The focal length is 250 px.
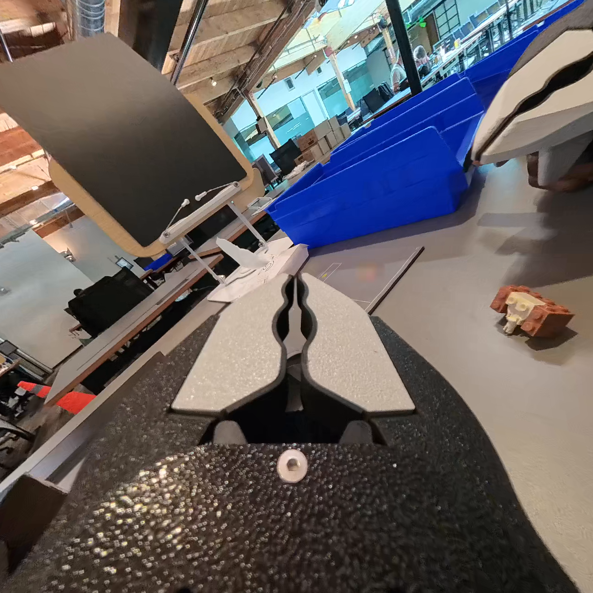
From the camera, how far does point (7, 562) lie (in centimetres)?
21.6

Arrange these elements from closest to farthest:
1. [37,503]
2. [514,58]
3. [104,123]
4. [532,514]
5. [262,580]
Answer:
[262,580] < [532,514] < [37,503] < [104,123] < [514,58]

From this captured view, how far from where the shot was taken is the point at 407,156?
271mm

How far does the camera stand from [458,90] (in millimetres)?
362

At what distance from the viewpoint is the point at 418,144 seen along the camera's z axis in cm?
25.8

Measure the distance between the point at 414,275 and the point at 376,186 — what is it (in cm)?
13.5

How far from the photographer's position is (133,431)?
58 millimetres

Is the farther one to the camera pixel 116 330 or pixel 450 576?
pixel 116 330

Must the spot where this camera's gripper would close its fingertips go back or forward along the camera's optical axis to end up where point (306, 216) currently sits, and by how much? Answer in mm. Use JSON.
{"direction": "forward", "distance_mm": 261}

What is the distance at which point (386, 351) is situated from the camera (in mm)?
80

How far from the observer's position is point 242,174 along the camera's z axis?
1.910 feet

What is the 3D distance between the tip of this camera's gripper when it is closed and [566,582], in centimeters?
12.6

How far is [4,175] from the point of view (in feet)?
13.954

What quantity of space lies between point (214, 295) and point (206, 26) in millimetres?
5831

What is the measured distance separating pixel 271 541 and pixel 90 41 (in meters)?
0.866

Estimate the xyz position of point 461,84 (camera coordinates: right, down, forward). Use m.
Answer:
(0.236, -0.303, 0.356)

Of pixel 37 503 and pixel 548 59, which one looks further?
pixel 37 503

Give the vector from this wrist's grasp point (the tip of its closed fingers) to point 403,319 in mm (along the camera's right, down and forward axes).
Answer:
(92, 31, 70)

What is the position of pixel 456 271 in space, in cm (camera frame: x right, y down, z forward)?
(14.3, -2.3, 22.3)

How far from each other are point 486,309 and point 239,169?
57.2cm

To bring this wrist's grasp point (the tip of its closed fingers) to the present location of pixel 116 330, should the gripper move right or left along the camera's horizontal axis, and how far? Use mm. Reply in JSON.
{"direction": "left", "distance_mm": 1236}

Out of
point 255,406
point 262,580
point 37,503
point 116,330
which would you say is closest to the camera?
point 262,580

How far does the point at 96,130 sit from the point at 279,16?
6.681m

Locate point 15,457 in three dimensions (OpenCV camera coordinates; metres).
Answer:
(-3.307, 1.898, 2.932)

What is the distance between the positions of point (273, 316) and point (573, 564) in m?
0.135

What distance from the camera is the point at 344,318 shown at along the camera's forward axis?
94 mm
